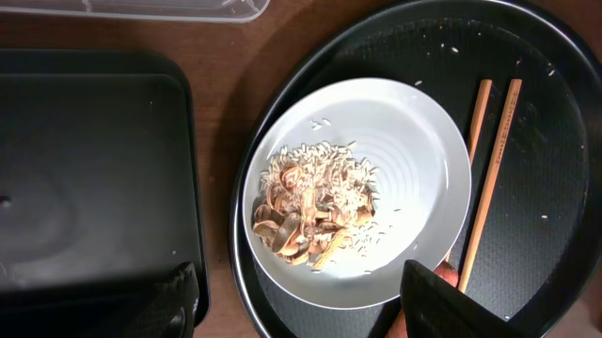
in the picture, is the plate at (383, 115) down or up relative to the tray at (435, 45)?
=> Down.
The tray at (435, 45) right of jaws?
=> Yes.
Toward which side of the photo does the plate at (383, 115) have to be moved to sit in line with the gripper?
=> Left.
